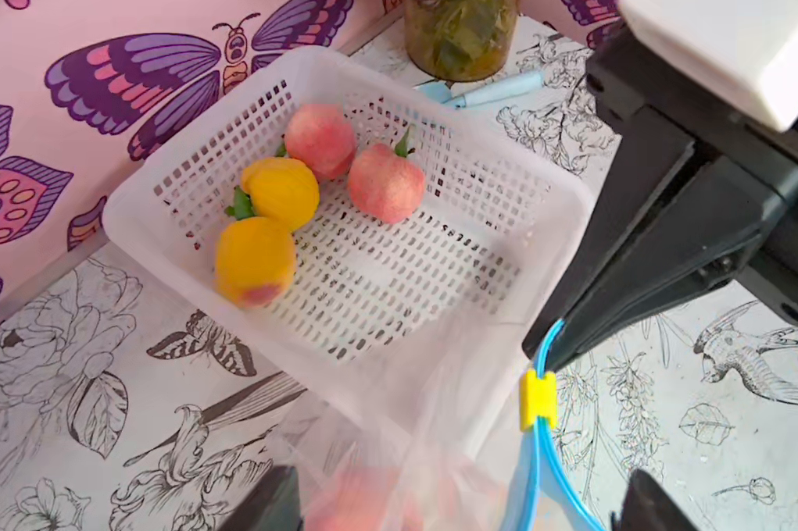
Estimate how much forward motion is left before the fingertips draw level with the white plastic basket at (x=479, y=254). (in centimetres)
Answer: The white plastic basket at (x=479, y=254) is 39.7 cm ahead.
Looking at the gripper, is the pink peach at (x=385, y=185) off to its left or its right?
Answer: For the pink peach at (x=385, y=185), it's left.
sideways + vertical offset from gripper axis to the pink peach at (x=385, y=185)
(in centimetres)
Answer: Aligning the claw with the pink peach at (x=385, y=185) in the gripper's own frame takes 7.3 cm left and 12.5 cm down.
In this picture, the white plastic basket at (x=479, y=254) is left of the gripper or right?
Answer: Right, as far as I can tell.
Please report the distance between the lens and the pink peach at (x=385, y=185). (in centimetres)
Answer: That's 49.9 cm.
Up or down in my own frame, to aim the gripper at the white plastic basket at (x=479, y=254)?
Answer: In the gripper frame, pointing straight at the white plastic basket at (x=479, y=254) requires the gripper to move down.
